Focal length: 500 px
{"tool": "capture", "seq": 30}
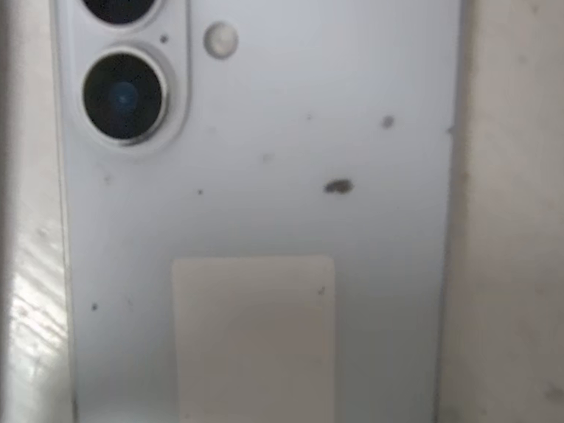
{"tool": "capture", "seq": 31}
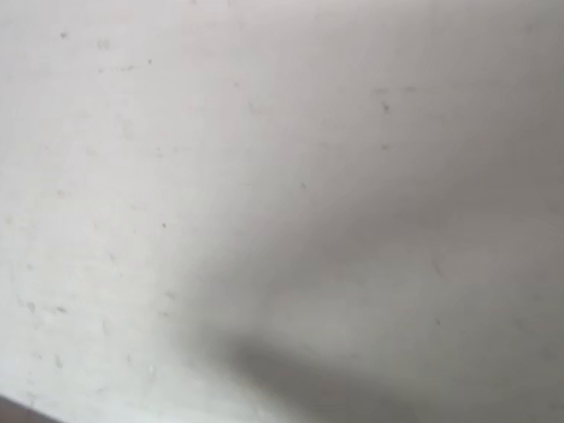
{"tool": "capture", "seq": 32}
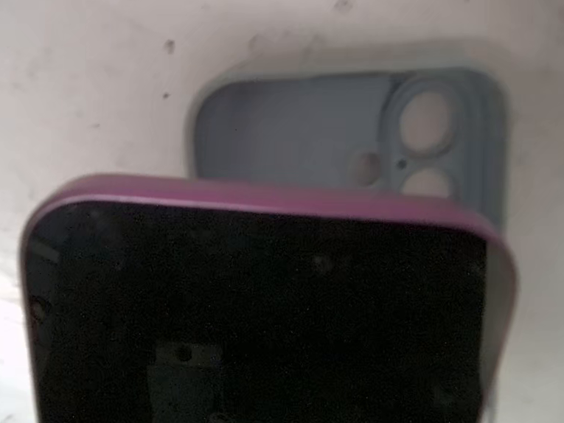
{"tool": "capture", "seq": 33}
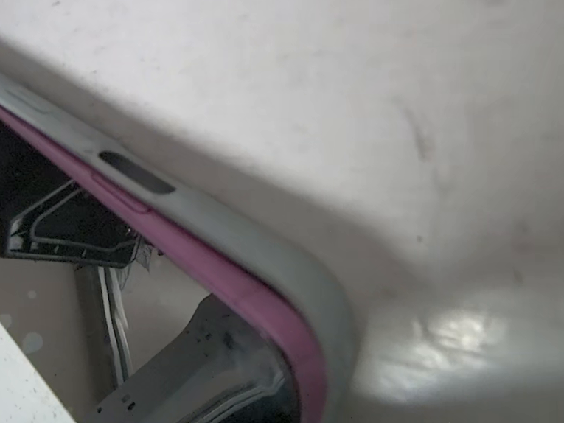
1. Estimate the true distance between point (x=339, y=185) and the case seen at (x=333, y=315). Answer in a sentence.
Taking depth into account, point (x=339, y=185) and the case seen at (x=333, y=315) are 20 millimetres apart.
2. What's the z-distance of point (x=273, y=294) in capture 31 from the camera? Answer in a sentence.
Looking through the camera, point (x=273, y=294) in capture 31 is about 111 millimetres away.
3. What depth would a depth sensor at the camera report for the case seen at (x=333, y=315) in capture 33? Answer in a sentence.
The estimated depth of the case seen at (x=333, y=315) in capture 33 from the camera is 82 millimetres.
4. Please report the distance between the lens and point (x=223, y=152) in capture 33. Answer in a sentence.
Along the camera's viewing axis, point (x=223, y=152) in capture 33 is 88 millimetres out.
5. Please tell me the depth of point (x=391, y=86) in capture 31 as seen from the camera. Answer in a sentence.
Judging by eye, point (x=391, y=86) in capture 31 is 100 millimetres from the camera.
